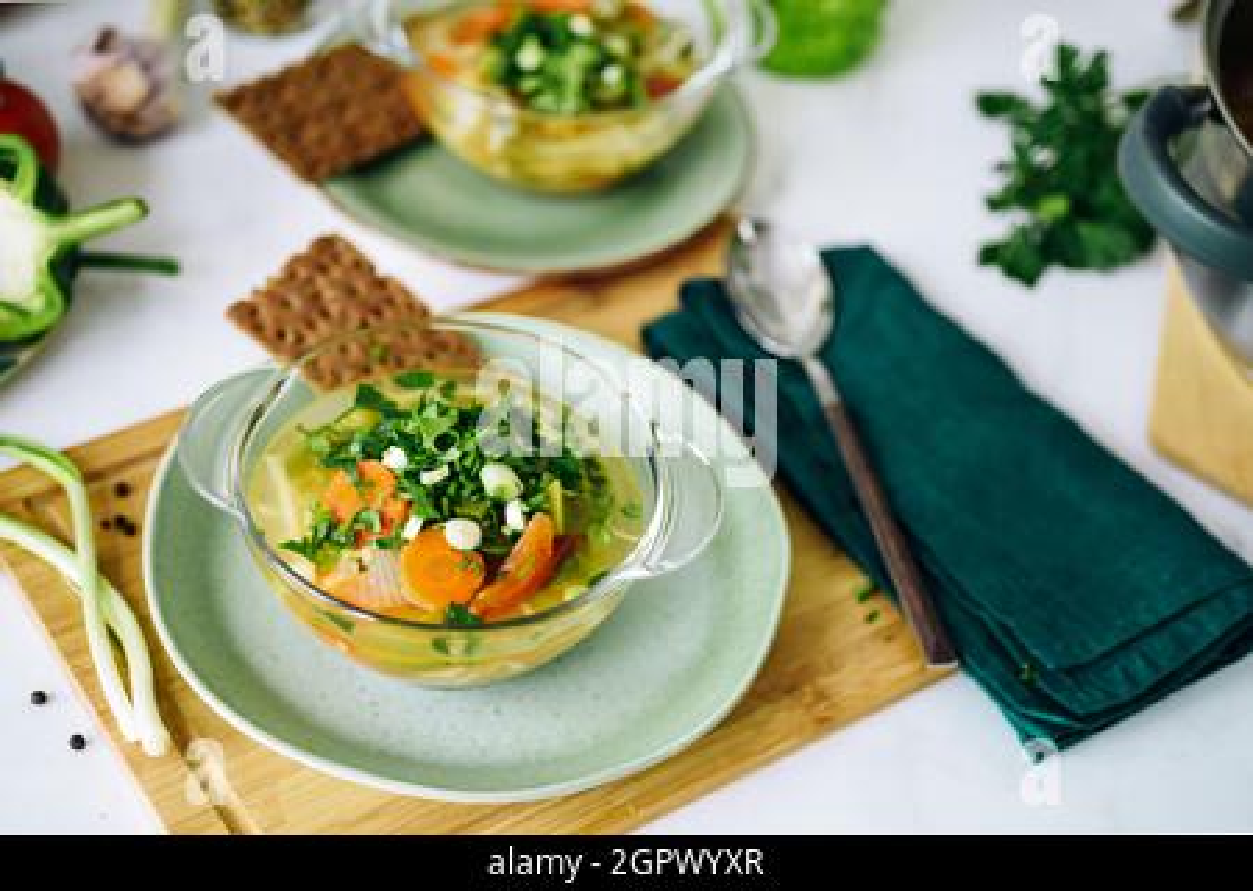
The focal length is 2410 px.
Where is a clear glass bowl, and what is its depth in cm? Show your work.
Pixel: (458, 647)
Opposite edges: (185, 469), (714, 524)
Apparent size = √((714 − 185)² + (524 − 469)²) = 532 px
Physical size ≈ 19.6 cm
Distance = focal length × physical size ÷ apparent size = 2410 × 19.6 ÷ 532 = 88.8 cm
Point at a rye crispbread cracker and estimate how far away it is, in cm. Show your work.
Pixel: (341, 310)
Opposite edges: (232, 304), (477, 355)
Apparent size = √((477 − 232)² + (355 − 304)²) = 250 px
Physical size ≈ 10.3 cm
Distance = focal length × physical size ÷ apparent size = 2410 × 10.3 ÷ 250 = 99.3 cm
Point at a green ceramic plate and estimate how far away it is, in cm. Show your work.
Pixel: (502, 722)
Opposite edges: (179, 666), (769, 644)
Apparent size = √((769 − 179)² + (666 − 644)²) = 590 px
Physical size ≈ 21.8 cm
Distance = focal length × physical size ÷ apparent size = 2410 × 21.8 ÷ 590 = 89.0 cm
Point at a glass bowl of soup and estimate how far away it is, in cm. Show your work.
Pixel: (446, 497)
Opposite edges: (179, 458), (714, 530)
Apparent size = √((714 − 179)² + (530 − 458)²) = 540 px
Physical size ≈ 19.8 cm
Distance = focal length × physical size ÷ apparent size = 2410 × 19.8 ÷ 540 = 88.4 cm
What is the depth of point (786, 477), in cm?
98.2
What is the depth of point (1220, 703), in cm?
93.6
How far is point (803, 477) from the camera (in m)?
0.977
